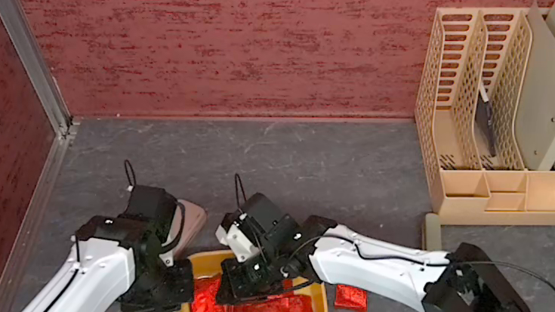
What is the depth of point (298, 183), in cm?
112.7
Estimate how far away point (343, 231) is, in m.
0.695
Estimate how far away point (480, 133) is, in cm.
121.3
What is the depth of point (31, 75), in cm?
113.9
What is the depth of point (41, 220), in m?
1.084
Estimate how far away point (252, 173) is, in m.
1.145
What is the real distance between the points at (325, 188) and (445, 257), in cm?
54.5
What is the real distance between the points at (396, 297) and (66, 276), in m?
0.354
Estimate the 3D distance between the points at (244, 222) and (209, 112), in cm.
55.1
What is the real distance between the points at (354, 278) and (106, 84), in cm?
79.2
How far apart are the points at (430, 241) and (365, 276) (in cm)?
39.6
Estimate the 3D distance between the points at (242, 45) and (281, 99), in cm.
16.7
